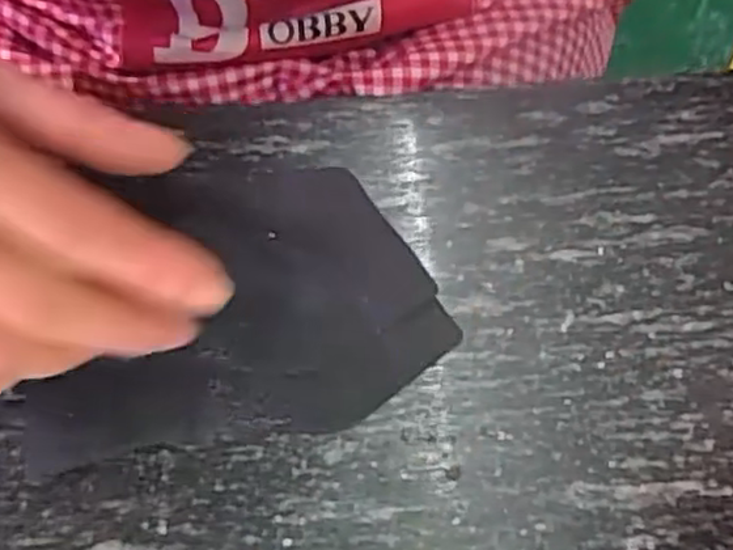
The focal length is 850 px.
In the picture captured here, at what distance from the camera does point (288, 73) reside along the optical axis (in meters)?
0.416

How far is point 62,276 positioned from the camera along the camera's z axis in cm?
20.6

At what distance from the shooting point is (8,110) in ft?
0.708

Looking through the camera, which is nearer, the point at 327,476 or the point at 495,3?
the point at 327,476

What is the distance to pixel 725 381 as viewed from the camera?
27.0cm

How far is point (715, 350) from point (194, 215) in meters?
0.168

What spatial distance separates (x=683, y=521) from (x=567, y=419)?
4.4 centimetres

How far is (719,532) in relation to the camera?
0.845ft

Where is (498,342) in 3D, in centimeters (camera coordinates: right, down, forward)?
(4.1, 2.1, 26.8)

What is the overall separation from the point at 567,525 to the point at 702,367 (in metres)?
0.065

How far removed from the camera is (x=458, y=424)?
261mm

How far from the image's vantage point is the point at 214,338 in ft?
0.840

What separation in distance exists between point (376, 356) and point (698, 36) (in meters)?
1.124

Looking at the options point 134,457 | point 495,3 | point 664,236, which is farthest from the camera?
point 495,3

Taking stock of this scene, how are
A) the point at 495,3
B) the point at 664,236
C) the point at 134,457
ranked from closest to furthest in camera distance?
the point at 134,457
the point at 664,236
the point at 495,3

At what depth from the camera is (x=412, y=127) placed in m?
0.285

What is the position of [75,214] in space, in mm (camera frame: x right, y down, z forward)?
(-71, -15, 206)

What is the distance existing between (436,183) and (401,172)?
0.040 feet

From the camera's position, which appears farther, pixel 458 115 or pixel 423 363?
pixel 458 115

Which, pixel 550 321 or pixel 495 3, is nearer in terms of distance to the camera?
pixel 550 321

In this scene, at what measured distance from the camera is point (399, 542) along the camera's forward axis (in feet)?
0.823

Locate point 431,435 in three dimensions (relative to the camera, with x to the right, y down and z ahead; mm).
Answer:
(19, 48, 260)

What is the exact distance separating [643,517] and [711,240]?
0.091m
